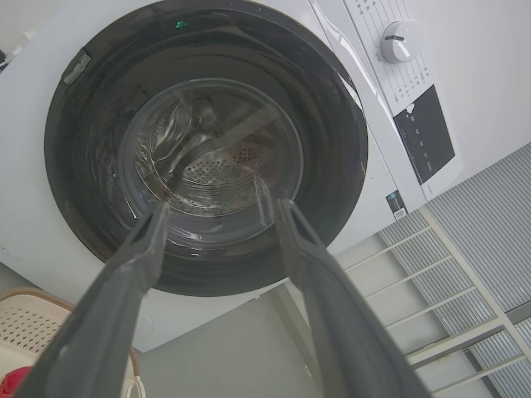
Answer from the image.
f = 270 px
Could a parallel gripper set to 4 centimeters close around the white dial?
no
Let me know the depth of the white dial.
36.5 centimeters
